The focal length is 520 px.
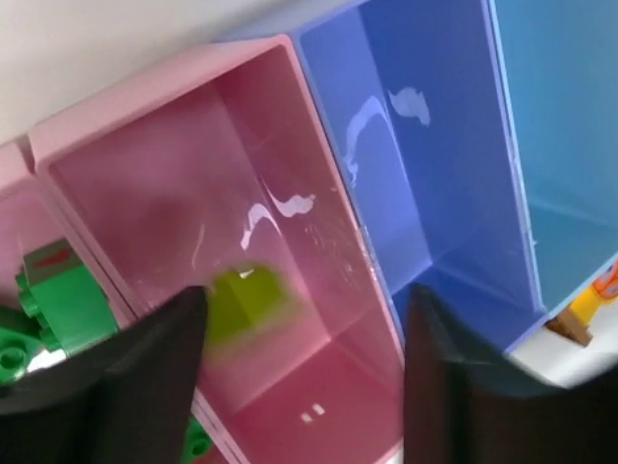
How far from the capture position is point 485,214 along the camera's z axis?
0.234m

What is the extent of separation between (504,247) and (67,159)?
0.612ft

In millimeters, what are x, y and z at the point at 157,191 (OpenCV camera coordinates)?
(-60, -16, 205)

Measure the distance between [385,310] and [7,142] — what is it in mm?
147

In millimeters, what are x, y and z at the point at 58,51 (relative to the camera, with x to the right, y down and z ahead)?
(-86, -62, 177)

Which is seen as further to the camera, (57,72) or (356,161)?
(356,161)

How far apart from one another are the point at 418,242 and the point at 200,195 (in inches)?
5.13

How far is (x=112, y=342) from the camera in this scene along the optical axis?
10.6cm

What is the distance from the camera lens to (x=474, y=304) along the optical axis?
0.857ft

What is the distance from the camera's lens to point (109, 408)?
84mm

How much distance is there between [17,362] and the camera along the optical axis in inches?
6.88

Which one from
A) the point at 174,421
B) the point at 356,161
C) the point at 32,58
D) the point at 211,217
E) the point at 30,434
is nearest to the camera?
the point at 30,434

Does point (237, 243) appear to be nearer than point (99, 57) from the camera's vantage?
No

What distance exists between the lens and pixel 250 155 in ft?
0.713

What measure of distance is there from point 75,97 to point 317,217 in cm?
9.7

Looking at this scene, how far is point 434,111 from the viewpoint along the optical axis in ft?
0.738

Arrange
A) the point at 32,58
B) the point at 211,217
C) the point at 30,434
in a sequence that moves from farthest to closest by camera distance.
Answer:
the point at 211,217, the point at 32,58, the point at 30,434

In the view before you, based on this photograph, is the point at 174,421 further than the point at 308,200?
No

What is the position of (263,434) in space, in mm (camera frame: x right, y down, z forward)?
(-21, 94, 238)

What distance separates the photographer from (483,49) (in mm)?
184

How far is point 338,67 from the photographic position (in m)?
0.231

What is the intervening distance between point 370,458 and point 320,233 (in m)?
0.095

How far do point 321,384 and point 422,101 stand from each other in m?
0.141
